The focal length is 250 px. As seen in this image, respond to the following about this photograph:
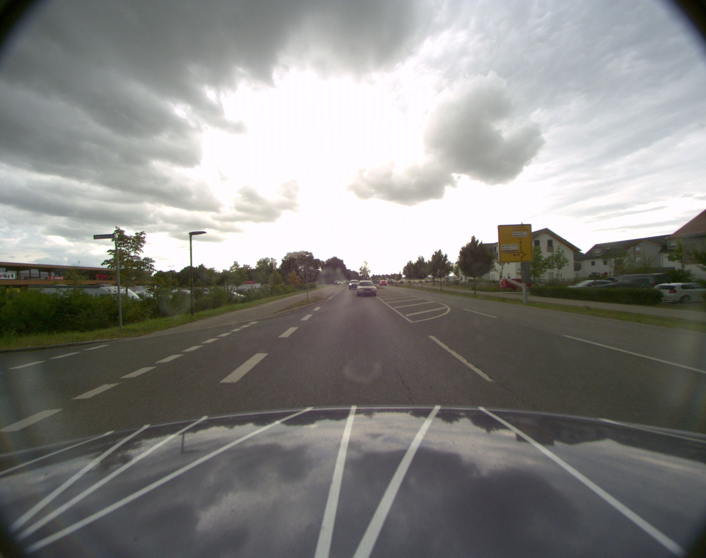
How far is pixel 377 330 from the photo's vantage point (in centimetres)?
811

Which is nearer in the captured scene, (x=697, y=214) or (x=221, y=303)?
(x=221, y=303)

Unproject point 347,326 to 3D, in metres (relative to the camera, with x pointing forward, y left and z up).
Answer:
(8.74, 0.24, -1.59)

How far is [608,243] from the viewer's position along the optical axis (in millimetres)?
63691

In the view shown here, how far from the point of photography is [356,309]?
13550mm

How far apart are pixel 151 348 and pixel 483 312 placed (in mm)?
12691

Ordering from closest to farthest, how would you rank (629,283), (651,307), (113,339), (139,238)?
(113,339)
(139,238)
(651,307)
(629,283)

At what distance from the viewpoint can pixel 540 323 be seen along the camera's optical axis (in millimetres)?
8785

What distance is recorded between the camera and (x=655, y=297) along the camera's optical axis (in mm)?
16354

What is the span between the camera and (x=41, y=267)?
5911 cm

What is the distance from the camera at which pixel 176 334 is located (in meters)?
9.03

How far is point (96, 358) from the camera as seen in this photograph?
615 cm

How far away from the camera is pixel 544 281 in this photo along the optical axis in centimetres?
4348

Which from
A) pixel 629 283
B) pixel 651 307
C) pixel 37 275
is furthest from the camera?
pixel 37 275

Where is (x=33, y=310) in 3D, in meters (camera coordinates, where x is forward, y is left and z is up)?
(9.99, 12.92, -1.17)

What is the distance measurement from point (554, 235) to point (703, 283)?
21558mm

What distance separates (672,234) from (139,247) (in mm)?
49243

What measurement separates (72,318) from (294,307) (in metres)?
9.85

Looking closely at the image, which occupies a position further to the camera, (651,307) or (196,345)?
(651,307)

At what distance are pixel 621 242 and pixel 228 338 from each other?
8886cm

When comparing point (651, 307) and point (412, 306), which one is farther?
point (651, 307)

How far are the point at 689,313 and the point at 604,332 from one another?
1221 centimetres

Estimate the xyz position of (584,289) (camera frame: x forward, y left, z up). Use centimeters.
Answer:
(2122, -1973, -65)
